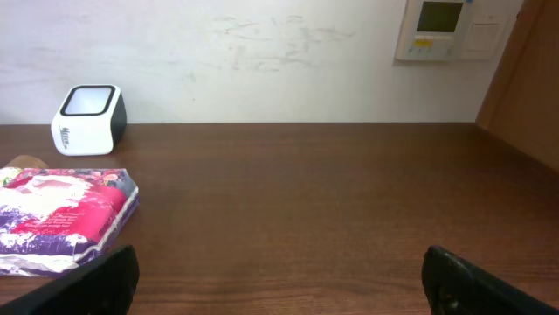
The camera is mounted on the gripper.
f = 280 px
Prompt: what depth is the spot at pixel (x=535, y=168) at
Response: 51.2 centimetres

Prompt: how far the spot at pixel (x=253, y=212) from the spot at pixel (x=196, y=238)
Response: 7.9 centimetres

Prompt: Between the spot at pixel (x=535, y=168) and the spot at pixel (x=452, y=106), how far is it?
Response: 21.8 centimetres

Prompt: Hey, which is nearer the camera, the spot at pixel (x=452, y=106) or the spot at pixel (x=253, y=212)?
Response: the spot at pixel (x=253, y=212)

